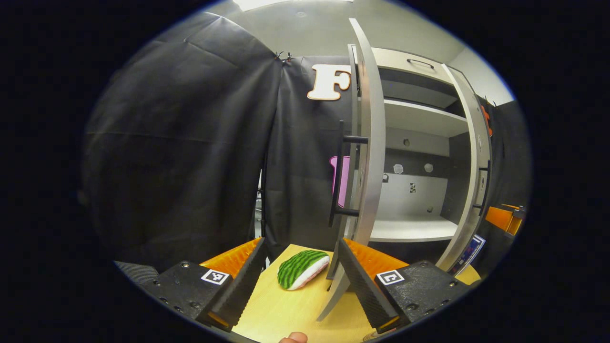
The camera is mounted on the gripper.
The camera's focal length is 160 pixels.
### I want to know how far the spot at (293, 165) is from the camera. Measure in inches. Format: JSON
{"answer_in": 30.5}

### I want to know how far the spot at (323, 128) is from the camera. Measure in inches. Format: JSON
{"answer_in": 27.9}

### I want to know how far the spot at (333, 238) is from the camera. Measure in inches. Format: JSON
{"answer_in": 28.7}

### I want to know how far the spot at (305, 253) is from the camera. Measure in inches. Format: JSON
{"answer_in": 21.1}

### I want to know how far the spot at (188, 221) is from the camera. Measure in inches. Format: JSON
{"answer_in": 14.3}

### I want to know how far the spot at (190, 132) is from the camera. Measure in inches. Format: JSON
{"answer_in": 14.5}

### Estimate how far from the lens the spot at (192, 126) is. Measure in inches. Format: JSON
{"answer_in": 14.6}

